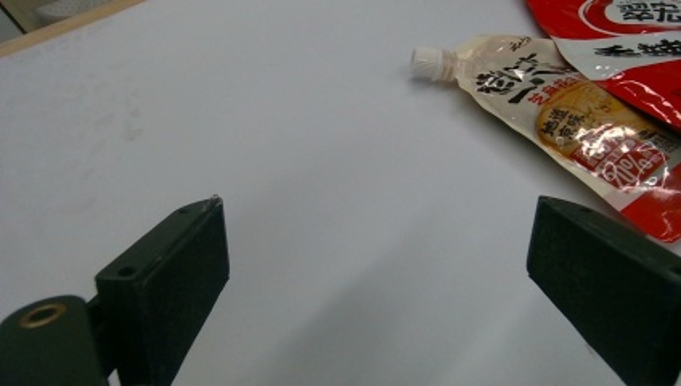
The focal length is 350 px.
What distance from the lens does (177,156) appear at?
0.21 m

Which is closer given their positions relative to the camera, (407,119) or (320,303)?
(320,303)

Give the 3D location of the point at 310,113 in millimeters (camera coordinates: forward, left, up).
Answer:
(223, 19, 51)

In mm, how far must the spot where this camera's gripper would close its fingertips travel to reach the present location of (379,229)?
57

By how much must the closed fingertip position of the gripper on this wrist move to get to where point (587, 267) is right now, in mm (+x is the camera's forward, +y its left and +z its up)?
(-38, -44, -9)

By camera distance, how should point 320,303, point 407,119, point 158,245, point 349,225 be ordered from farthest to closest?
point 407,119, point 349,225, point 320,303, point 158,245

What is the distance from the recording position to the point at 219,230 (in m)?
0.09

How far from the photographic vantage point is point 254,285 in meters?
0.16

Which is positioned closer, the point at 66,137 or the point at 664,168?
the point at 664,168

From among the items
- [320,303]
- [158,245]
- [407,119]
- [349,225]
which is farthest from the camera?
[407,119]

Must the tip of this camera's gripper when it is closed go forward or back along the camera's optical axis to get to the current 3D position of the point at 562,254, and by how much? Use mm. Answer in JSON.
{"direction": "back", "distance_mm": 31}

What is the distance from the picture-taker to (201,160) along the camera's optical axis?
207mm

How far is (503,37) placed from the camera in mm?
239

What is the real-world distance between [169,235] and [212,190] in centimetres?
12.5

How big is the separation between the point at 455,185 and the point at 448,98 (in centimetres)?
6.9

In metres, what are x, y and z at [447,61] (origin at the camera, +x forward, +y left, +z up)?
(0.216, -0.066, 0.082)

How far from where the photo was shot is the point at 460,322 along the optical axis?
5.51 inches

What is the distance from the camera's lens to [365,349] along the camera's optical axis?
13.7 cm

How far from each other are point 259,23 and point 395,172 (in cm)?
19.9

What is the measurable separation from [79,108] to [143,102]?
4.8cm

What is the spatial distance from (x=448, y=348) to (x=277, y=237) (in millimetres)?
91

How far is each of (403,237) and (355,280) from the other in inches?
1.23

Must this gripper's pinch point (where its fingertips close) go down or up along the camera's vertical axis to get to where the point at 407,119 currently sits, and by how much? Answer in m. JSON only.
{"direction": "up", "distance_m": 0.052}

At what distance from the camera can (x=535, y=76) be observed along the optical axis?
207 mm

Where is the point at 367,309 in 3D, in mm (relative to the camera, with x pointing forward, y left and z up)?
(147, -11, -49)

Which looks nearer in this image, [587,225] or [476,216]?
[587,225]

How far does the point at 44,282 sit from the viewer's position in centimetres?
16.8
